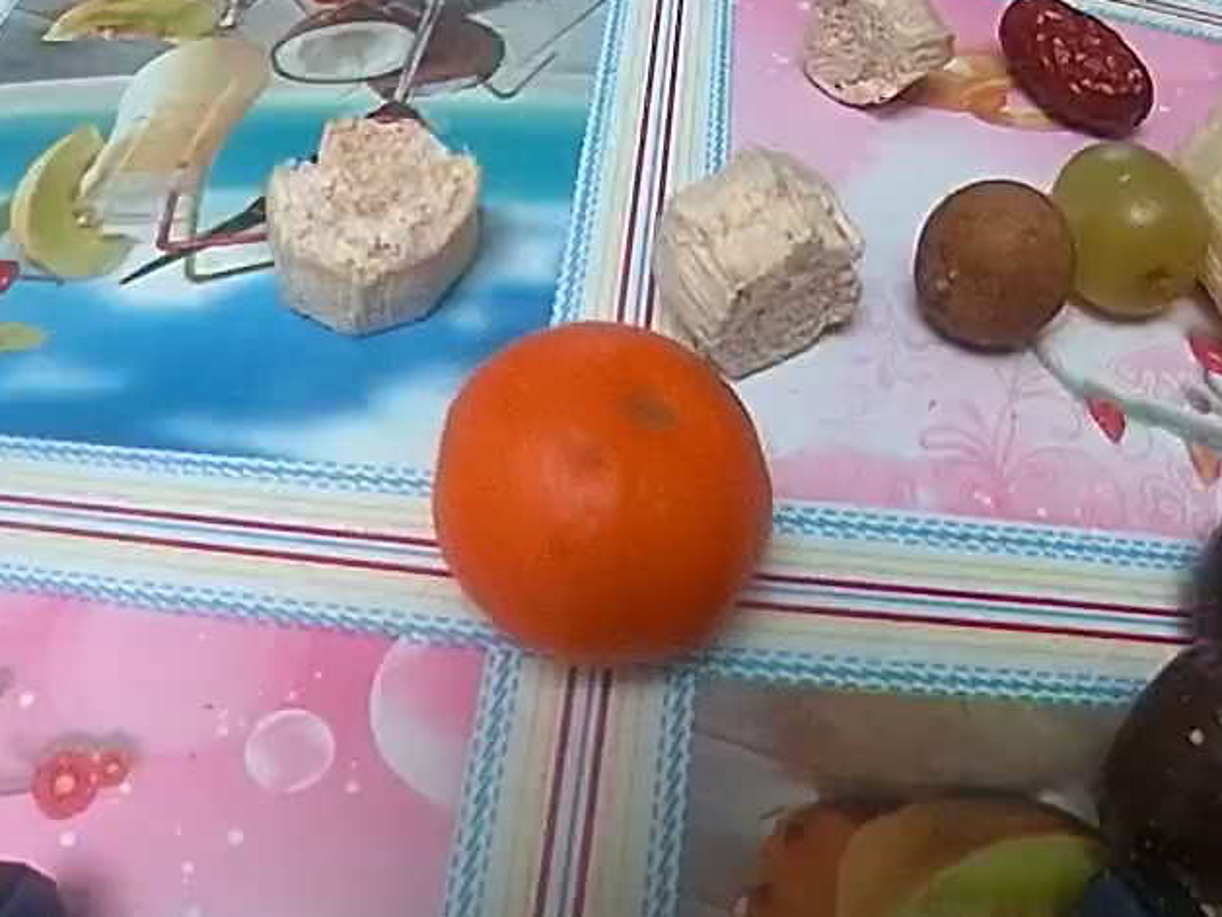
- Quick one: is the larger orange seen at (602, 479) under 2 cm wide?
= Nope
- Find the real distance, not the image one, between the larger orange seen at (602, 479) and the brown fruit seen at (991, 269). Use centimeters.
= 6.6
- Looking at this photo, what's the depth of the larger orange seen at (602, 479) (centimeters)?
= 10.9
